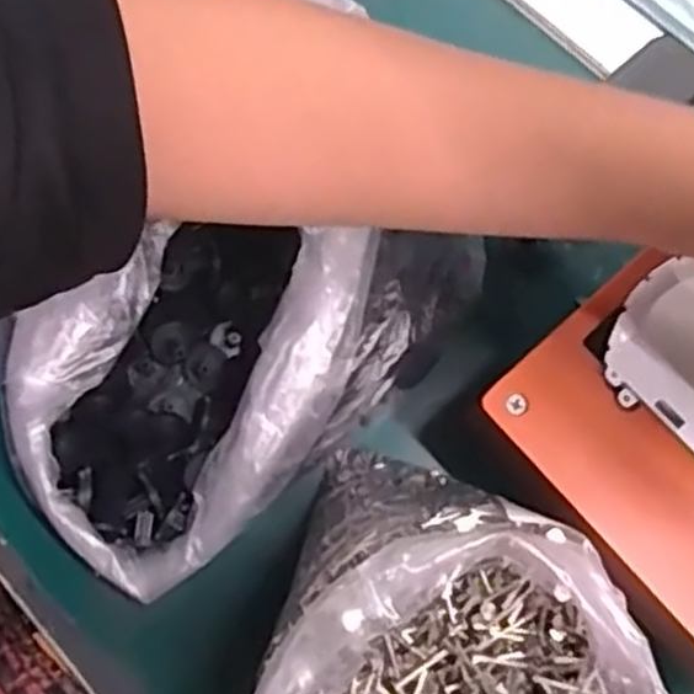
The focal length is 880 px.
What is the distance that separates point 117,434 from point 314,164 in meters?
0.17

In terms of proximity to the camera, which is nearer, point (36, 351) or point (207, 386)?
point (36, 351)

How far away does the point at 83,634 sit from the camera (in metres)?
0.36

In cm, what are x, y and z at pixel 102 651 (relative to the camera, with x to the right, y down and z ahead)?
(-9.8, 12.0, 36.2)

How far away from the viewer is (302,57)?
0.764 ft

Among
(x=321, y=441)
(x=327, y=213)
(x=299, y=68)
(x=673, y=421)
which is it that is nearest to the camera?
(x=299, y=68)

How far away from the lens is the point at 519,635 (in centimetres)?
28.5

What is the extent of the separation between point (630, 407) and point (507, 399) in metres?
0.04

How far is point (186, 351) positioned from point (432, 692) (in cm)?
16.8

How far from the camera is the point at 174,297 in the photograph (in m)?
0.37

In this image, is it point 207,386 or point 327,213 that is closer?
point 327,213

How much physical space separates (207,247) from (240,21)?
142mm

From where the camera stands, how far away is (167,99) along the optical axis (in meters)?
0.23

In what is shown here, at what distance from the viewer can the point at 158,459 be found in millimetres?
359

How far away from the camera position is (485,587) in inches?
11.34

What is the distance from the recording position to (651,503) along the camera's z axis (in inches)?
12.15

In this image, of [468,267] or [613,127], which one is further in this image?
[468,267]

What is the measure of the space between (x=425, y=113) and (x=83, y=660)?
0.26 meters

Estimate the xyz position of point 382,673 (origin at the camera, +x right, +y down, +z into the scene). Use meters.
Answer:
(0.010, 0.099, 0.282)

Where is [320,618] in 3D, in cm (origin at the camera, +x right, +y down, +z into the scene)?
(-0.8, 8.1, 27.5)

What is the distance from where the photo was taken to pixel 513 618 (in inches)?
11.23

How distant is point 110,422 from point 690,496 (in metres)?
0.22

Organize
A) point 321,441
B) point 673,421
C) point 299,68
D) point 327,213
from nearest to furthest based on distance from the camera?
point 299,68
point 327,213
point 673,421
point 321,441
